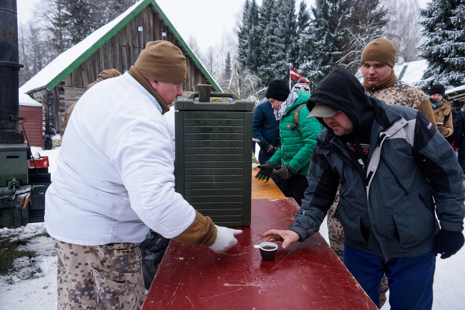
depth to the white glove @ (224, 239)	4.9 feet
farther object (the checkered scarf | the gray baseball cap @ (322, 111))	the checkered scarf
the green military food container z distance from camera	5.7 feet
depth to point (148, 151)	4.3 feet
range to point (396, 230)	5.3 feet
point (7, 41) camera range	10.3 feet
